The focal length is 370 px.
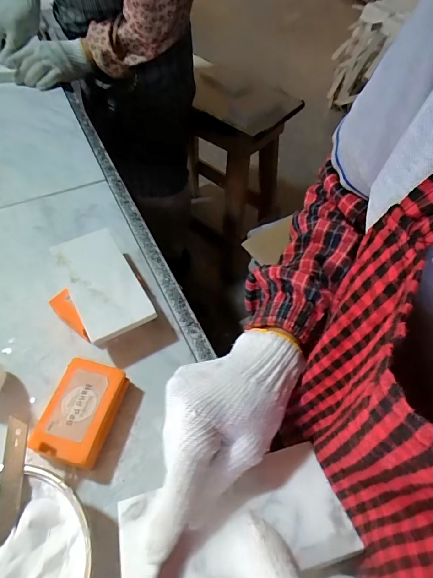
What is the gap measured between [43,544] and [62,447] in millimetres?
73

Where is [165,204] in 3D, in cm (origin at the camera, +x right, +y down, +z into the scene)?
(-17.0, -28.5, 123.5)

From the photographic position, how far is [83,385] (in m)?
0.37

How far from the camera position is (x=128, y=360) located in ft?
1.39

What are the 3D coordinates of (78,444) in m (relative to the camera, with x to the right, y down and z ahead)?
(-0.127, 0.142, 0.337)

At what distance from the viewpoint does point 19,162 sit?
62.5 cm

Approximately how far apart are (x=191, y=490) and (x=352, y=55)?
2150mm

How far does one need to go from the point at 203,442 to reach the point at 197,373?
0.172ft

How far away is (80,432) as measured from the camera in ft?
1.13

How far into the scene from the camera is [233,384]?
0.825ft

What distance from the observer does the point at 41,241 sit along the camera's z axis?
52.6cm

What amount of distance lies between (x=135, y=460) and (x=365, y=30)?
7.120 ft

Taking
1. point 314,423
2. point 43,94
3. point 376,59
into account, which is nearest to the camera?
point 314,423

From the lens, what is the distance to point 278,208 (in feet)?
4.79

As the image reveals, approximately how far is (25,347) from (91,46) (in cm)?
73.5

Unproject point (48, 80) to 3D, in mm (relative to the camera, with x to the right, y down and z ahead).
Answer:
(-368, -457, 807)

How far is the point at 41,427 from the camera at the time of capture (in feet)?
1.14

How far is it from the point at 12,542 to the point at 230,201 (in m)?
1.10

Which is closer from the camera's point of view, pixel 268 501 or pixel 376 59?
pixel 268 501

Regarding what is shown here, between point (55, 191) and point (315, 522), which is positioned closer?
point (315, 522)

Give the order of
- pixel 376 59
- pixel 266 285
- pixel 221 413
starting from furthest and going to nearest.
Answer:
pixel 376 59, pixel 266 285, pixel 221 413

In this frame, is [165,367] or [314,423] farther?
[165,367]

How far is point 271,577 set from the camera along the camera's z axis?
202 mm
